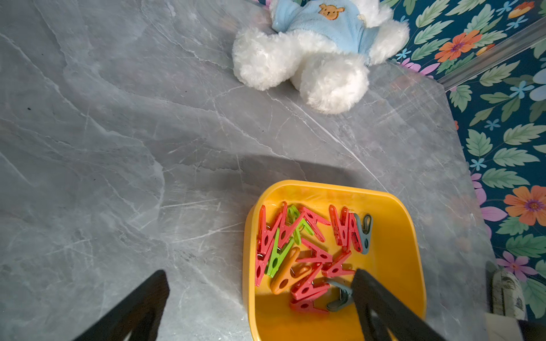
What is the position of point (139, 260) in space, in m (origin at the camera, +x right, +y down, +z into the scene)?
(-0.130, 0.087, 0.199)

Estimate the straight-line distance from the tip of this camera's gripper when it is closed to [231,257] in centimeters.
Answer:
15.1

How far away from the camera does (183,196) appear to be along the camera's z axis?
0.231 metres

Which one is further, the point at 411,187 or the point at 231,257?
the point at 411,187

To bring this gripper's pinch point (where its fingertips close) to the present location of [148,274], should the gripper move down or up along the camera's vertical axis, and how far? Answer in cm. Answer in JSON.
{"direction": "down", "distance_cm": 5.0}

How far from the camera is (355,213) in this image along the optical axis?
1.005 ft

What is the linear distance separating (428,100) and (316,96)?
512mm

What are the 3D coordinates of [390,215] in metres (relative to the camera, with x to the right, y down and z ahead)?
(0.191, 0.063, 0.289)

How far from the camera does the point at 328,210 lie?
30.1 cm

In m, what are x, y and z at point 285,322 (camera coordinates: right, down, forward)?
(0.025, 0.167, 0.225)

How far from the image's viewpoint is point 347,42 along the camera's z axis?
0.937 ft

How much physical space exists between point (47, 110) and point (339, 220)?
0.380 meters

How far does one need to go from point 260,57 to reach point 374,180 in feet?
0.951

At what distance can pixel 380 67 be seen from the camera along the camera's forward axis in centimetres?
47.7

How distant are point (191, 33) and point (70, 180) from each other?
24.4 cm

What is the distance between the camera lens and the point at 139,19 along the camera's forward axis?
0.877 feet

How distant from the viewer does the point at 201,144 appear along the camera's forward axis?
0.255 m

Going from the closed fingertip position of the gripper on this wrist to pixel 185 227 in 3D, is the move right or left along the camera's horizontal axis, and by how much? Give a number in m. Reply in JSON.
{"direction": "left", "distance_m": 0.092}

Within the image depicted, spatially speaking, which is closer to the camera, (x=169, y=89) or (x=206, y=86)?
(x=169, y=89)

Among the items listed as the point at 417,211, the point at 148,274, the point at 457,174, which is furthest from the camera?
the point at 457,174

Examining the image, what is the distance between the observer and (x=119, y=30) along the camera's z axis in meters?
0.253

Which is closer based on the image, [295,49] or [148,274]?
[148,274]

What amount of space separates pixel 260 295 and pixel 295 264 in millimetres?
58

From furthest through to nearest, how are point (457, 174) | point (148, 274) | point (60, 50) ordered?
point (457, 174), point (60, 50), point (148, 274)

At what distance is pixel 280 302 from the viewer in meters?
0.237

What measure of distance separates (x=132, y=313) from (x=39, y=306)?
194mm

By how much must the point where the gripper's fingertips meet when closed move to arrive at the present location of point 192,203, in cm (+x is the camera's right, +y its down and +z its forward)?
(-8.7, -1.4, 13.7)
